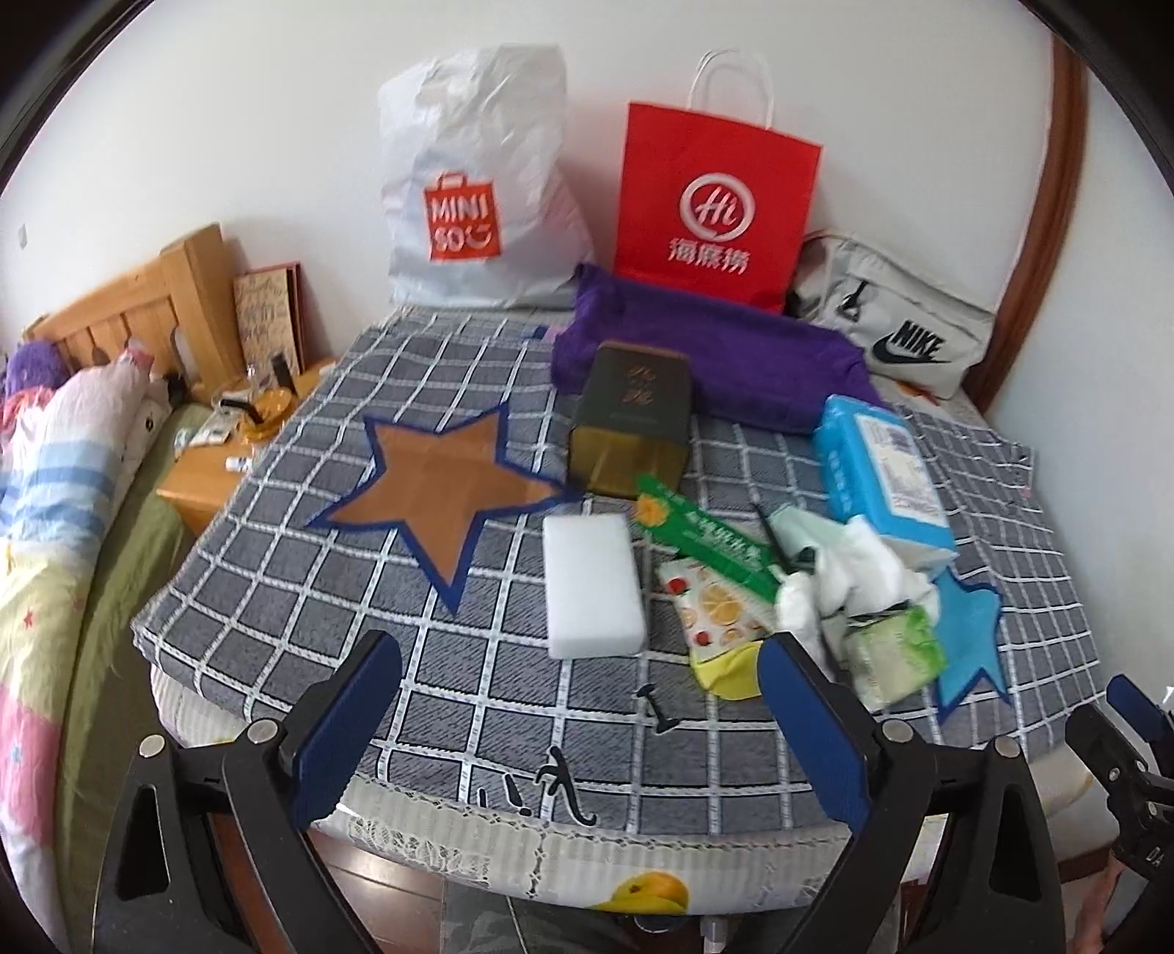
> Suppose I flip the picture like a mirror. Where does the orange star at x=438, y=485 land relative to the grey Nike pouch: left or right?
right
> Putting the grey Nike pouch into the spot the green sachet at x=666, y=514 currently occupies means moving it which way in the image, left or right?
left
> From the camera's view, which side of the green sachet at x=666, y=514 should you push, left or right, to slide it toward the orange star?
right
